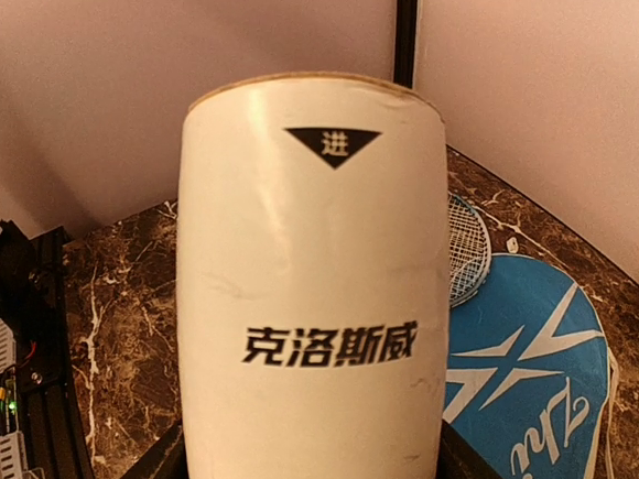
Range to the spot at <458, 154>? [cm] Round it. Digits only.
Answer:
67
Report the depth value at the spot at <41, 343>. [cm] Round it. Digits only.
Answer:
36
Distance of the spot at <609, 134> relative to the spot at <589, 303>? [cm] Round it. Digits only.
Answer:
25
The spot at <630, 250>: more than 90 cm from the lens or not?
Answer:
Nope
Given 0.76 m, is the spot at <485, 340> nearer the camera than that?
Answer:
Yep
